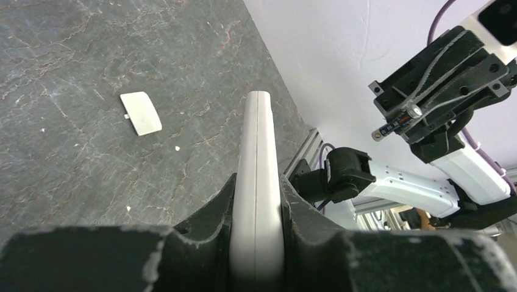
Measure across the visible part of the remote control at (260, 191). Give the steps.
True size: about 1.6 cm
Edges: (235, 191), (280, 191)
Apparent size = 280 - 235 = 45 px
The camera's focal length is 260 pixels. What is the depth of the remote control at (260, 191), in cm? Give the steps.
Depth = focal length * true size / apparent size = 260 * 1.6 / 45 = 9.2 cm
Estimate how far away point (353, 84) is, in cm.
72.0
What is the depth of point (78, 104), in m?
0.24
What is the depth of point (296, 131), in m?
0.67
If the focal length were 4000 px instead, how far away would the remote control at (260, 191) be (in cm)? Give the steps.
Depth = focal length * true size / apparent size = 4000 * 1.6 / 45 = 142.2 cm
